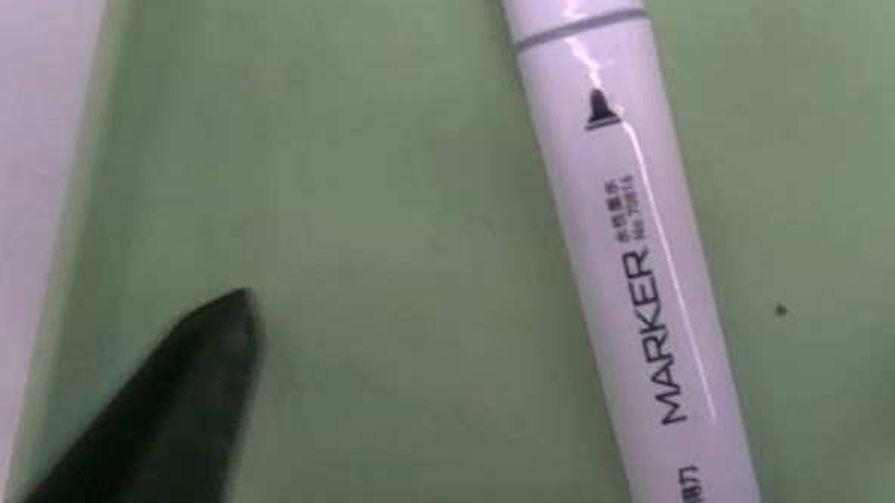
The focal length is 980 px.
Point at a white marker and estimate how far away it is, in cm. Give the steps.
Location: (588, 64)
Opposite edges: (594, 348), (717, 317)
Size in pixels = sqrt((717 - 594)^2 + (348 - 317)^2) = 127 px
Physical size ≈ 1.5 cm
Depth = focal length * physical size / size in pixels = 980 * 1.5 / 127 = 11.6 cm
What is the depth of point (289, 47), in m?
0.12
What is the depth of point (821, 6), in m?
0.12
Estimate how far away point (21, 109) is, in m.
0.13
